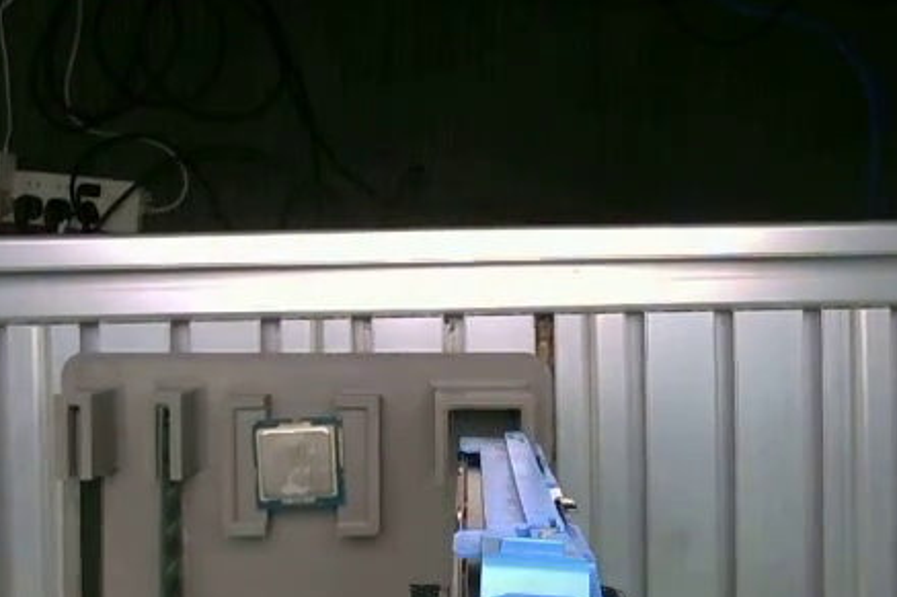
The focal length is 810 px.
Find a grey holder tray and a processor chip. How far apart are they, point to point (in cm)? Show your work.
Grey holder tray: at (206, 399), depth ≈ 34.4 cm
Processor chip: at (300, 462), depth ≈ 33.6 cm
Gap in the image plane ≈ 4.9 cm
Depth gap = 34.4 − 33.6 = 0.8 cm
Total distance = √(gap in the image plane² + depth gap²) = √(4.9² + 0.8²) = 5.0 cm
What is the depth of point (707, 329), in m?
0.361
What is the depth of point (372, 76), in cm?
119.1
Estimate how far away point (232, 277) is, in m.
0.355
